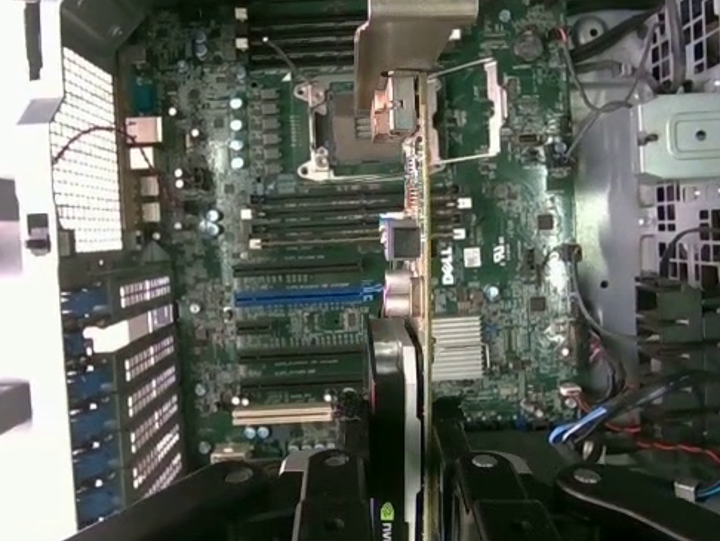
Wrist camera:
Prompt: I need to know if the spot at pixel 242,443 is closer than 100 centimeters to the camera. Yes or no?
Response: Yes.

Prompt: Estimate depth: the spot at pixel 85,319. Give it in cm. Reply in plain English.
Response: It's about 29.7 centimeters away.

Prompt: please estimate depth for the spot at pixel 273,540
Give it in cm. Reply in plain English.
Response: The depth is 9.9 centimeters.

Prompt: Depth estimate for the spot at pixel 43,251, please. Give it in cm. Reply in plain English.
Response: Estimated at 26.5 centimeters.

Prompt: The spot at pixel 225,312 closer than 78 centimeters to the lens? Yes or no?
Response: Yes.

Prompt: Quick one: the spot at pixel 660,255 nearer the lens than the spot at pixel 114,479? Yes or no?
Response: No.

